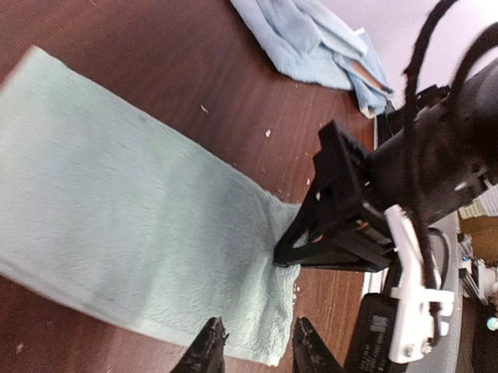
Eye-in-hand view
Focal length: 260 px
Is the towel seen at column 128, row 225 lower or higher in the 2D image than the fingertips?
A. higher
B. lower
A
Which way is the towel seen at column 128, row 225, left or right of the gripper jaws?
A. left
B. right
A
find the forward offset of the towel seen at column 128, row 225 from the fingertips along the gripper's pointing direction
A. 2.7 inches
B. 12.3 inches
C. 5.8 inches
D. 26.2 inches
A
